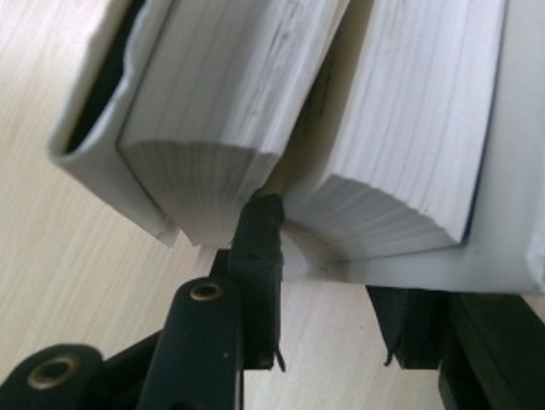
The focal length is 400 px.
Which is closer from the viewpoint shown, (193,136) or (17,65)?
(193,136)

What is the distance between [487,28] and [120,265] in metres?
0.27

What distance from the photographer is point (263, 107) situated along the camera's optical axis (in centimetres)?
6.2

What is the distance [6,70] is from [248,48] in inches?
15.49

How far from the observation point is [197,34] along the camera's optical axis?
6.2 cm

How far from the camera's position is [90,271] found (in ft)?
0.92

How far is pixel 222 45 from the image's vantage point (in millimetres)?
62

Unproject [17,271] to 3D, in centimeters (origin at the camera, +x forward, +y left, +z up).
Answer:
(30.1, 18.9, -4.9)

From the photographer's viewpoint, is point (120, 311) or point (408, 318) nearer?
point (408, 318)

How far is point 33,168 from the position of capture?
0.32m

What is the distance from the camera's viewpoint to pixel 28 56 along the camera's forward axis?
0.36 meters

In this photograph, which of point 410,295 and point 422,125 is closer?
point 422,125

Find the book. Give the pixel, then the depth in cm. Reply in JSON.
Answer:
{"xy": [411, 118], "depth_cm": 5.7}

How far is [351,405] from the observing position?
8.31 inches

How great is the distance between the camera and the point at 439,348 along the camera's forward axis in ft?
0.26

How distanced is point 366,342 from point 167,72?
0.640 feet

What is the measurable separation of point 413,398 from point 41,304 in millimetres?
253

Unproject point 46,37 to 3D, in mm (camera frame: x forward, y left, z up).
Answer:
(357, 200, 148)
